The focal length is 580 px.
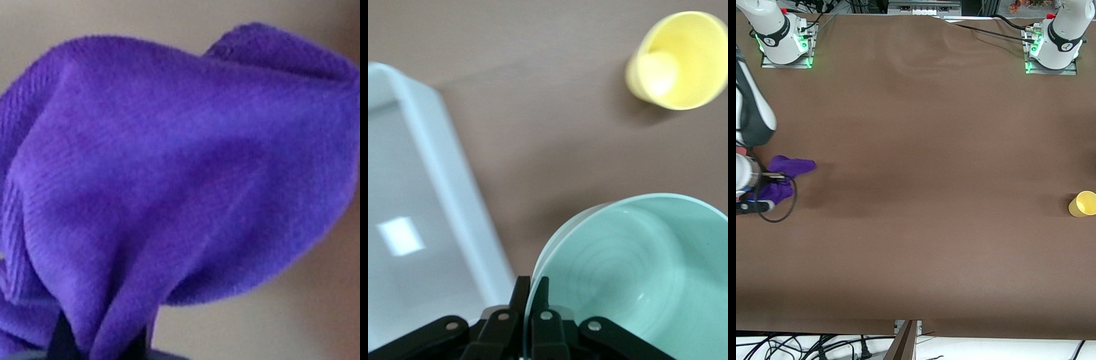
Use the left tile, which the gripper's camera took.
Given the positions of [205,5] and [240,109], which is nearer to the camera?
[240,109]

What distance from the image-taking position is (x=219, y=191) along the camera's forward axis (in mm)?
140

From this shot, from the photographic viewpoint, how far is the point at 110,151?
13.4cm

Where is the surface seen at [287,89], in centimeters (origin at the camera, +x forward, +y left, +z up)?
(13.6, -2.6, 2.2)

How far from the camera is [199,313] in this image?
370 millimetres

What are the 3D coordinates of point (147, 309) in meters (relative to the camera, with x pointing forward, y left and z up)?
(0.135, 0.008, -0.029)

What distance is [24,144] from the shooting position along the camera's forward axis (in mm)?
138

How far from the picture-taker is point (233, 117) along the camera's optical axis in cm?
13.5

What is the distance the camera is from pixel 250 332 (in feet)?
1.251

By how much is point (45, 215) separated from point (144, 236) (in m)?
0.024

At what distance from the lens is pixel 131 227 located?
0.139m

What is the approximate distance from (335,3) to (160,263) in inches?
7.78

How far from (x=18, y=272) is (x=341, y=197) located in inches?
3.20

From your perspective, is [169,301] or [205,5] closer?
[169,301]

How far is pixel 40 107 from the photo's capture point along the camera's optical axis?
139 millimetres

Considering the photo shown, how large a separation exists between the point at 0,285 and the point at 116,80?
6.1cm

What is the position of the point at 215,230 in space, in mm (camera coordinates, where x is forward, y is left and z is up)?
(142, -8, -12)

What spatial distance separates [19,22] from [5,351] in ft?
0.569

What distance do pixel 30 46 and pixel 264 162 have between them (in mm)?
176

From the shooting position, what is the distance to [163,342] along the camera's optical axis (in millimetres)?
379
